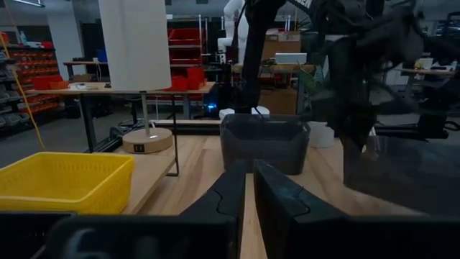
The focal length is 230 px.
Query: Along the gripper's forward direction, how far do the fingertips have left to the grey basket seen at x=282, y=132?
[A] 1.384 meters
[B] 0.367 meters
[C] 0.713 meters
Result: B
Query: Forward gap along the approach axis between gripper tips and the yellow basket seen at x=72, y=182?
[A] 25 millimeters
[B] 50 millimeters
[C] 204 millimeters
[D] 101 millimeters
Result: C
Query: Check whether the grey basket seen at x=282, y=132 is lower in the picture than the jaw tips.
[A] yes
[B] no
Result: B
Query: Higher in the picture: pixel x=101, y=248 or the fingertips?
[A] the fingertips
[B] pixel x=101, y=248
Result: A
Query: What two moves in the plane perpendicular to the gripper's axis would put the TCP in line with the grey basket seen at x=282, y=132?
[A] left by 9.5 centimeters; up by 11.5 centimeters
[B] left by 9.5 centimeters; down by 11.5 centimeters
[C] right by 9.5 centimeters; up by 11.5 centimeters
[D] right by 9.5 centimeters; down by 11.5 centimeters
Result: D
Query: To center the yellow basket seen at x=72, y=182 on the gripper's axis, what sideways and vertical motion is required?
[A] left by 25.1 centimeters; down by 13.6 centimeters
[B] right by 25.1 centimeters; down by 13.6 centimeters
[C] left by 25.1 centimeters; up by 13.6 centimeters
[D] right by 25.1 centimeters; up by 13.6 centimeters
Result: A
